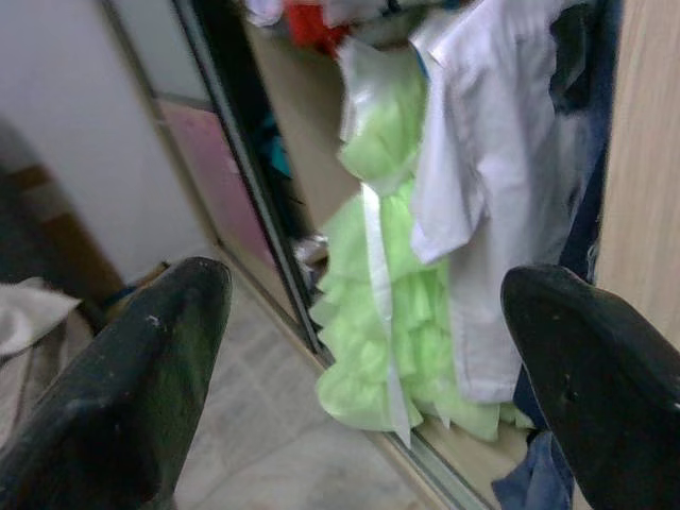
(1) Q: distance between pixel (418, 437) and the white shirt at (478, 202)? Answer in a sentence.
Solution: It's about 0.549 m.
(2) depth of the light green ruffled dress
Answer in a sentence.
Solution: It's 0.674 m away.
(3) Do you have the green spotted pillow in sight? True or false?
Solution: false
